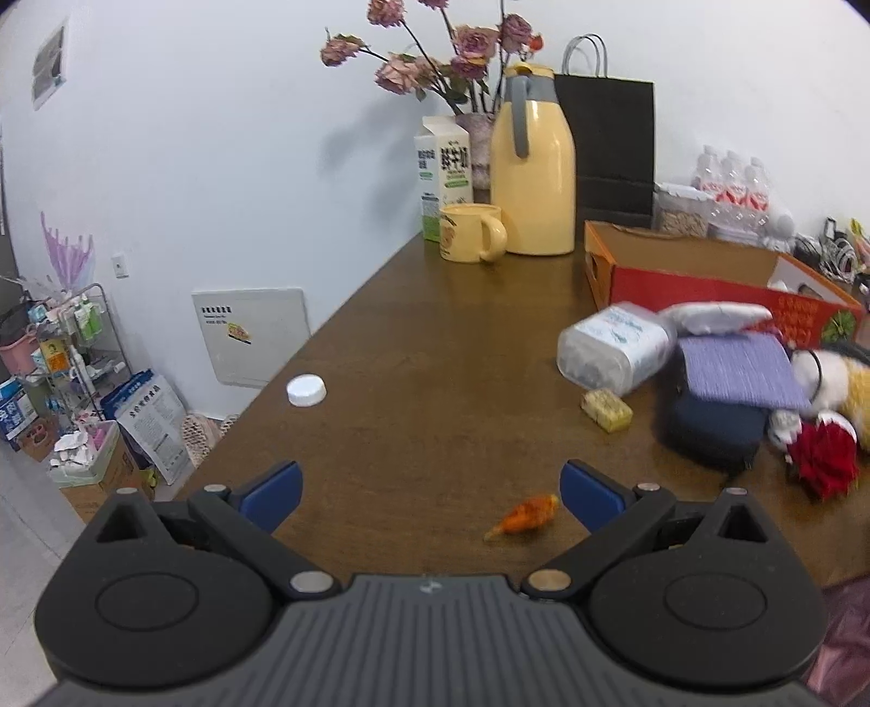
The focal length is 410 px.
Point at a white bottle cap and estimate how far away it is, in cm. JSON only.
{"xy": [306, 391], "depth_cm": 30.0}
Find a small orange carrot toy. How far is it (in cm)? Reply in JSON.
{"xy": [536, 512], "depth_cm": 18.6}
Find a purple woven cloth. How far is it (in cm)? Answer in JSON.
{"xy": [747, 369], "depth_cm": 22.0}
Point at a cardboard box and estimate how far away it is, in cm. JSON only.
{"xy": [442, 143], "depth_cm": 62.4}
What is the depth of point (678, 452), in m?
0.224
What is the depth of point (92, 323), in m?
1.084
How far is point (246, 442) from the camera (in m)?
0.263
